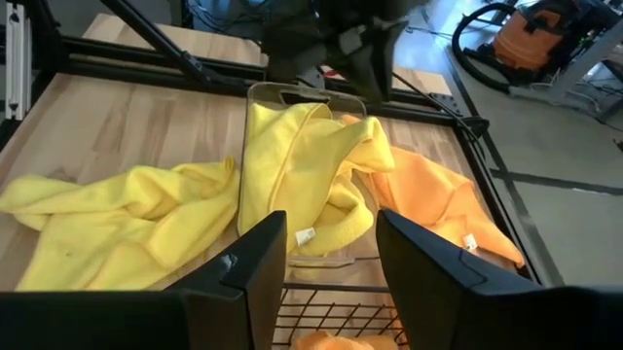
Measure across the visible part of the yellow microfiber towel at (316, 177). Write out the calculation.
Actual size ≈ 18.0 cm
Opposite edges: (310, 254), (323, 104)
Size in the image = √((323 - 310)² + (254 - 104)²) = 151 px
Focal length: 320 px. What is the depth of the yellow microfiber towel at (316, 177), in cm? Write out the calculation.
Depth = focal length · actual size / size in the image = 320 · 18.0 / 151 = 38.1 cm
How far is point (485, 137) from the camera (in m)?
2.020
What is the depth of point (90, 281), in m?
0.328
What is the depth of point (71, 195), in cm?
35.3
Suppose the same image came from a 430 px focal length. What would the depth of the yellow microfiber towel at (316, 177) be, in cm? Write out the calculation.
Depth = focal length · actual size / size in the image = 430 · 18.0 / 151 = 51.3 cm
